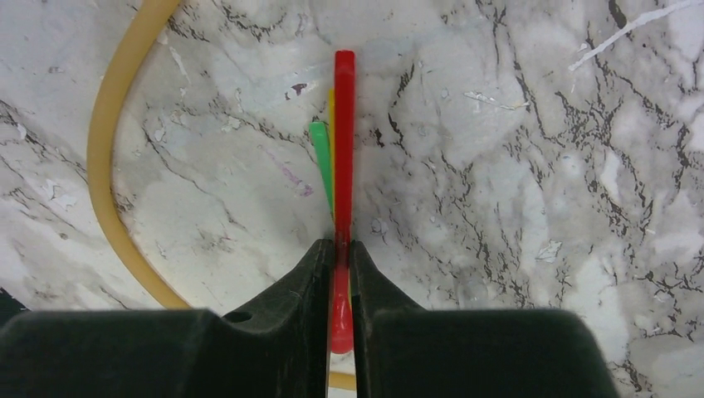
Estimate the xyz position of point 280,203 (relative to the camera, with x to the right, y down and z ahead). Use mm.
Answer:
(-29, 1, 144)

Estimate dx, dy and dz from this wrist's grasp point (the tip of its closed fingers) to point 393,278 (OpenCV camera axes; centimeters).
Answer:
(2.3, 1.5, 1.1)

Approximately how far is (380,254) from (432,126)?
0.060 meters

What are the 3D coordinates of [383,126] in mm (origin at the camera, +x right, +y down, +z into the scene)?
(10, -25, 121)

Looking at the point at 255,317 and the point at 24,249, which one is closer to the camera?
the point at 255,317

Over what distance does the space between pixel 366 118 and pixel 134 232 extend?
11.9 centimetres

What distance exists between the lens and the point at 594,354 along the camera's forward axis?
0.105 ft

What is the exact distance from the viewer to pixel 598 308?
0.158m

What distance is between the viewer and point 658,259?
0.139 m

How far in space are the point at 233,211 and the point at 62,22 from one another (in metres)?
0.082

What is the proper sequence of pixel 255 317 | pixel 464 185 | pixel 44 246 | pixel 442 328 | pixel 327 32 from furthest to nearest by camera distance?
1. pixel 44 246
2. pixel 464 185
3. pixel 327 32
4. pixel 255 317
5. pixel 442 328

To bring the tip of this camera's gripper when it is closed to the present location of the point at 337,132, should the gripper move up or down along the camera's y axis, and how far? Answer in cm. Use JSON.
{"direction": "up", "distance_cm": 4.2}

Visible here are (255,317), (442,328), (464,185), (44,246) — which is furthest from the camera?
(44,246)

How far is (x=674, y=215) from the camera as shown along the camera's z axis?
0.419ft

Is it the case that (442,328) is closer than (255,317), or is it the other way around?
(442,328)

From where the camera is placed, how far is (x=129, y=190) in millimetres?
148

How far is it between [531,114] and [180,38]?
0.369ft

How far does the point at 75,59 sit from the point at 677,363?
284 millimetres

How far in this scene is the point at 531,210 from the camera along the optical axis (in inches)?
5.23

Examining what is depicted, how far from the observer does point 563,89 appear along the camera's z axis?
0.354 ft

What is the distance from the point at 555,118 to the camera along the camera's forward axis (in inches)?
4.44

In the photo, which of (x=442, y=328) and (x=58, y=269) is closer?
(x=442, y=328)

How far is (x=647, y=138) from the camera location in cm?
11.3

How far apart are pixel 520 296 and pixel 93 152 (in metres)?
0.184

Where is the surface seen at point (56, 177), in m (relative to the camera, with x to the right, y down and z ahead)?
(-0.124, -0.010, 0.149)

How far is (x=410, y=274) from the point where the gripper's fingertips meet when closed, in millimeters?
34

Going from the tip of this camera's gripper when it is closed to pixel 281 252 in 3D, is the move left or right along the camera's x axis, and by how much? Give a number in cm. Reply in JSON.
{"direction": "left", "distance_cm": 2.7}
